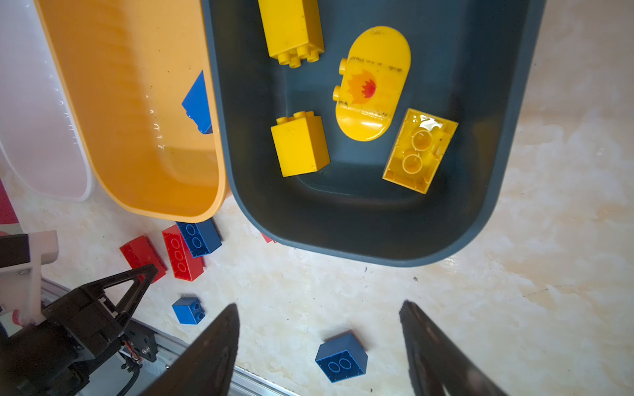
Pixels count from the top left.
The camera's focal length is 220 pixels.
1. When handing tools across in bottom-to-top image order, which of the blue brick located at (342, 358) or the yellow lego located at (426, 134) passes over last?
the yellow lego
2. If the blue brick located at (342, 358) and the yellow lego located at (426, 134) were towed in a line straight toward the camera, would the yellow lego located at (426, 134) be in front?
yes
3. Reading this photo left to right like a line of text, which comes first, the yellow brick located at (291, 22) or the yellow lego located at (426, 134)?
the yellow brick
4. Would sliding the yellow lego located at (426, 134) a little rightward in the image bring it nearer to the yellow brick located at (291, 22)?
no
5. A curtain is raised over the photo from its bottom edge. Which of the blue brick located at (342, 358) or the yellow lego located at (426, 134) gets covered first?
the blue brick
